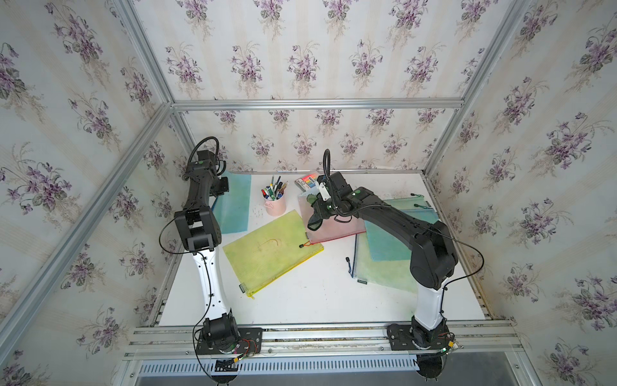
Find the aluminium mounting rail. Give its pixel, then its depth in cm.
(165, 342), 75.8 cm
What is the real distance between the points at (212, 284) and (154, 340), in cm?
33.5
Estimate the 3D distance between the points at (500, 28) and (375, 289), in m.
0.98
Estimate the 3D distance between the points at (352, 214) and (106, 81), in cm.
80.0
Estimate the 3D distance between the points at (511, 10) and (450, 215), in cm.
78.0
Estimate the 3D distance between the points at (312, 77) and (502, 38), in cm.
64.8
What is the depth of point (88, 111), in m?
0.62
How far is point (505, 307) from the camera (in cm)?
81.2
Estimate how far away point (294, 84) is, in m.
0.94
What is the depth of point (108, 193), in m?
0.63
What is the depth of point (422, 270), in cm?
51.3
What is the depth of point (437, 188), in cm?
121.9
